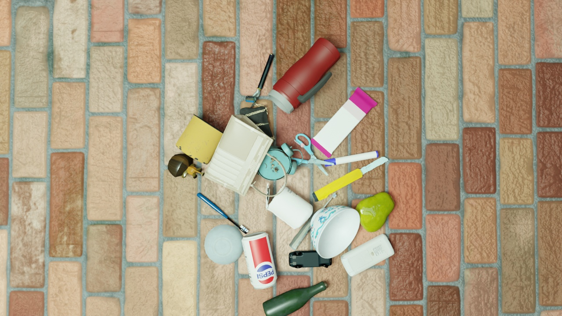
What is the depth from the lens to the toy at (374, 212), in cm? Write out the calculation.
Edge pixels: (360, 219), (394, 205)
Actual span across the view ≈ 9.7 cm
Span in pixels = sqrt((394 - 360)^2 + (219 - 205)^2) = 37 px
Focal length ≈ 400 px
Depth = focal length * actual span / span in pixels = 400 * 9.7 / 37 = 104.9 cm
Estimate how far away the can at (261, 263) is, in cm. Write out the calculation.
Edge pixels: (254, 233), (265, 288)
Actual span across the view ≈ 14.5 cm
Span in pixels = sqrt((265 - 254)^2 + (288 - 233)^2) = 56 px
Depth = focal length * actual span / span in pixels = 400 * 14.5 / 56 = 103.6 cm
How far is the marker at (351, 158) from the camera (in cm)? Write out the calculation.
Edge pixels: (325, 161), (377, 151)
Actual span across the view ≈ 14.2 cm
Span in pixels = sqrt((377 - 325)^2 + (161 - 151)^2) = 53 px
Depth = focal length * actual span / span in pixels = 400 * 14.2 / 53 = 107.2 cm
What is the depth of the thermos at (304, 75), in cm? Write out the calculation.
Edge pixels: (335, 47), (277, 106)
Actual span across the view ≈ 21.3 cm
Span in pixels = sqrt((335 - 277)^2 + (106 - 47)^2) = 83 px
Depth = focal length * actual span / span in pixels = 400 * 21.3 / 83 = 102.7 cm
